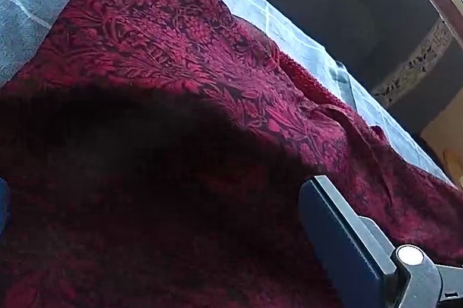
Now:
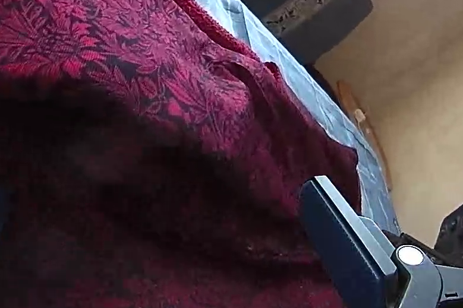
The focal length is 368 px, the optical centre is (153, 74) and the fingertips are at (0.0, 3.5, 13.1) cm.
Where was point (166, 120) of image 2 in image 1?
[267, 134]
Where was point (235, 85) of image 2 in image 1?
[330, 124]
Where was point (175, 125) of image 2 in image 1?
[275, 139]
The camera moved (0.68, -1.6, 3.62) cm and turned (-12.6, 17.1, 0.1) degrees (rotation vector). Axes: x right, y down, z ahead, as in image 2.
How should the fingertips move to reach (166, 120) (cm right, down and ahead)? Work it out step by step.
Match in image 1: (267, 134)
Lens distortion: too large to triangulate
Depth by eye ≈ 13.4 cm
Right of the camera = (x − centre x) × depth / focal length = (166 − 153) × 13.4 / 368 = 0.5 cm
Down from the camera = (y − centre y) × depth / focal length = (120 − 74) × 13.4 / 368 = 1.7 cm
Offset = (right, down, depth) − fingertips = (0.5, 1.7, 13.4) − (0.0, 3.5, 13.1) = (0.5, -1.8, 0.3) cm
Between the fingers? maybe
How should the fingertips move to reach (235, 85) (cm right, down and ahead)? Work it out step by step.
Match in image 1: (330, 124)
Lens distortion: too large to triangulate
Depth by eye ≈ 22.0 cm
Right of the camera = (x − centre x) × depth / focal length = (235 − 153) × 22.0 / 368 = 4.9 cm
Down from the camera = (y − centre y) × depth / focal length = (85 − 74) × 22.0 / 368 = 0.7 cm
Offset = (right, down, depth) − fingertips = (4.9, 0.7, 22.0) − (0.0, 3.5, 13.1) = (4.9, -2.8, 8.9) cm
Between the fingers? no
